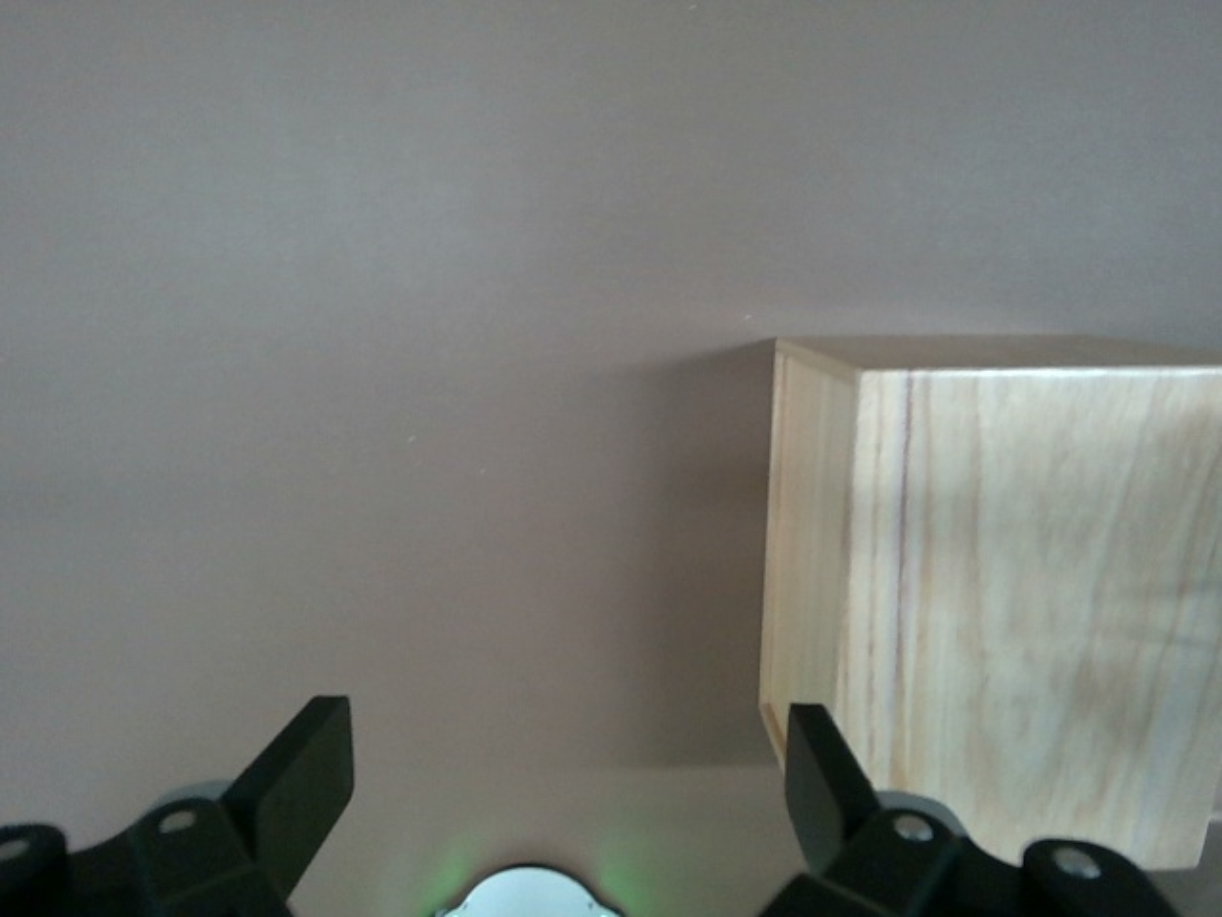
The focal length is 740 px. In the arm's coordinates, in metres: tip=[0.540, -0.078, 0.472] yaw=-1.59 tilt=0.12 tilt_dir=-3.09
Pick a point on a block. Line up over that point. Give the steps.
Block: pixel (995, 574)
Where the gripper would land: (599, 421)
Error right in the picture: about 0.241 m
Error up in the picture: about -0.067 m
Picture right, in the arm's axes = (cos(yaw), sin(yaw)) = (cos(-1.59), sin(-1.59)) = (-0.019, -1.000)
Picture up, in the arm's axes = (-sin(yaw), cos(yaw)) = (1.000, -0.019)
Move = error right * picture right + error up * picture up = 0.241 * (-0.019, -1.000) + (-0.067) * (1.000, -0.019) = (-0.072, -0.240) m
Goal = tip + move = (0.540, -0.078) + (-0.072, -0.240) = (0.468, -0.318) m
Distance to move = sqrt((-0.072)^2 + (-0.240)^2) = 0.251 m
Lined up to begin with (within 0.02 m)? 0.251 >= 0.02, so no
